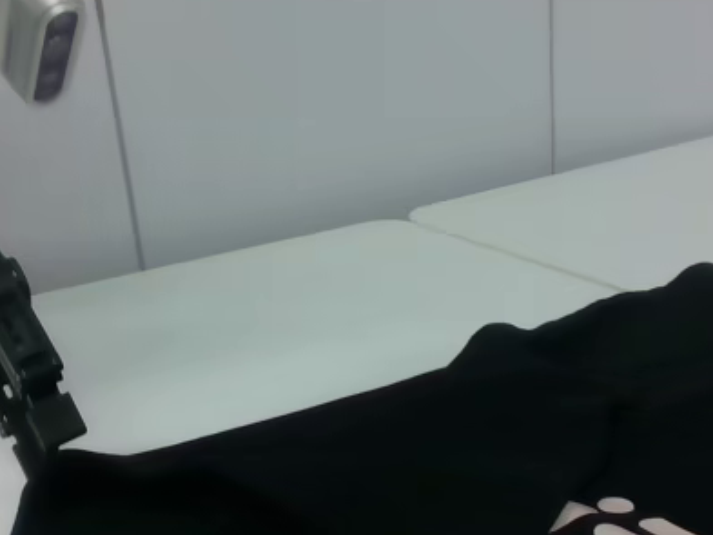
Question: The spot at (280, 483): more than 300 millimetres from the lens or not? Return a boolean.
Answer: True

Question: what's the real distance the spot at (280, 483) to the spot at (595, 303)
Answer: 255 millimetres.

Question: Which is nearer to us in this shot, the spot at (187, 427) or the spot at (274, 187)?
Answer: The spot at (187, 427).

Question: What's the range from the camera to the spot at (224, 87)?
Answer: 888 millimetres.

Question: Please tell me the depth of the spot at (595, 303) as seen from the camera.
Answer: 643 millimetres.

